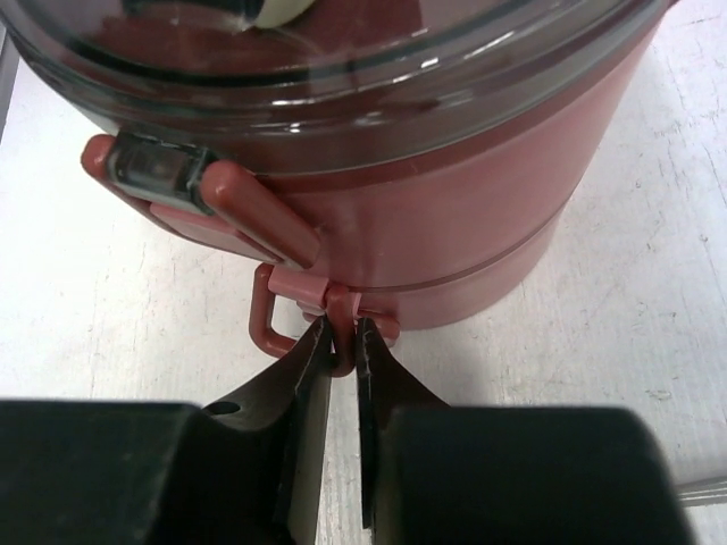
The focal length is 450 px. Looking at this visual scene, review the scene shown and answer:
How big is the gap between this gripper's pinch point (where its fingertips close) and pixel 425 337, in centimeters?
5.9

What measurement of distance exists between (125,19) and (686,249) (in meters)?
0.21

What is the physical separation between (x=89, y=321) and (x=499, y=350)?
0.21 meters

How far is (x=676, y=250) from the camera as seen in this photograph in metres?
0.19

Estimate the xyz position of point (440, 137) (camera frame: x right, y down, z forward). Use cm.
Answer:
(1.4, -2.6, 8.2)

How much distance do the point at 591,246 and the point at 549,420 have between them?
0.18 m

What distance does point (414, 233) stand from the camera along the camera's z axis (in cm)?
11.3

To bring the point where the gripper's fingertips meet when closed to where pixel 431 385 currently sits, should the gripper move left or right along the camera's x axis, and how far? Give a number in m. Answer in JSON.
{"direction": "right", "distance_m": 0.035}

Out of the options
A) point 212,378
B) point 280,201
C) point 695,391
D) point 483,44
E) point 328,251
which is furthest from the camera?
point 212,378

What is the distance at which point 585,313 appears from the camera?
18.7 cm

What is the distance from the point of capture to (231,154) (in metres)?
0.08

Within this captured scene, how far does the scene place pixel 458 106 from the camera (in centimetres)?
7.6

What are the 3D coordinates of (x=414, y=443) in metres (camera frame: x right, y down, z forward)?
(0.004, 0.012, 0.033)

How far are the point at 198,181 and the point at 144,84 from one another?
0.78 inches

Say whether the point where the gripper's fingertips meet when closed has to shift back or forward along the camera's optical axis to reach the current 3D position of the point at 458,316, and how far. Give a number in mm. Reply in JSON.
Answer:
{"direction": "forward", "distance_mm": 39}

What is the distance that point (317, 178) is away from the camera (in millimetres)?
88

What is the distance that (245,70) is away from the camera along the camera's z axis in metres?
0.08

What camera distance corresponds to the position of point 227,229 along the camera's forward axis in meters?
0.10

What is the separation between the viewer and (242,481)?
0.172ft

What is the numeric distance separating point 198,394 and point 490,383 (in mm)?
134

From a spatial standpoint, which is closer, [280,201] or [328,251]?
[280,201]

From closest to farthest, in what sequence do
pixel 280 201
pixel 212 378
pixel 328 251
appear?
pixel 280 201 < pixel 328 251 < pixel 212 378

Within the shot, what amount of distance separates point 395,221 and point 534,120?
37 mm

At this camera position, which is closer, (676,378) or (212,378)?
(676,378)

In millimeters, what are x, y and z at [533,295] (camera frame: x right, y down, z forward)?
(74, 7, 193)

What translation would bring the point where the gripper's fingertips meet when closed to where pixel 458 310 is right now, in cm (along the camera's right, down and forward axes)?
(4.4, -0.4, 3.0)

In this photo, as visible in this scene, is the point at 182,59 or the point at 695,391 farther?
the point at 695,391
